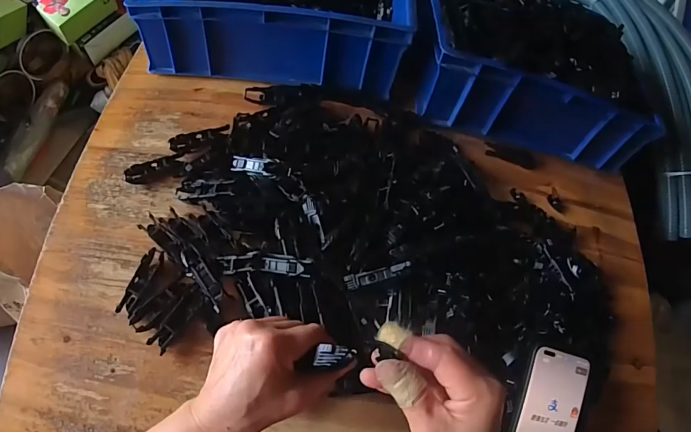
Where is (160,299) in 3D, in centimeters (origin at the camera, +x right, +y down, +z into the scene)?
(-17.3, 7.6, 37.7)

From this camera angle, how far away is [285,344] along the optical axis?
0.27 meters

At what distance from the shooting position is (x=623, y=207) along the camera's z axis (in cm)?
55.7

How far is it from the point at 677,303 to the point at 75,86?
6.218ft

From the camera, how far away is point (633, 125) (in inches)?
18.97

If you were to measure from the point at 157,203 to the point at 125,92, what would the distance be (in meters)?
0.20

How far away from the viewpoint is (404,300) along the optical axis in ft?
1.34

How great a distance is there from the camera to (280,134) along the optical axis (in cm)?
48.1

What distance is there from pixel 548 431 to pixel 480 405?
187mm

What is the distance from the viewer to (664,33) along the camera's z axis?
2.112ft

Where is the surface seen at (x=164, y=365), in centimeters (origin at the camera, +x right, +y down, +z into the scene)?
(-16.3, 13.4, 35.4)

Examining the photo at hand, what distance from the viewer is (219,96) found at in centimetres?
52.7

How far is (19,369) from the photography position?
321 mm

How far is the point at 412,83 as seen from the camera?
0.56 m

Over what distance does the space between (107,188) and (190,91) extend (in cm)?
16.9

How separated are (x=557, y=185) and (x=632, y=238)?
144 mm

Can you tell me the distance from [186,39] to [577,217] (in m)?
0.54

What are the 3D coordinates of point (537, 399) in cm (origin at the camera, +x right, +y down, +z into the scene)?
(18.6, 16.3, 35.6)
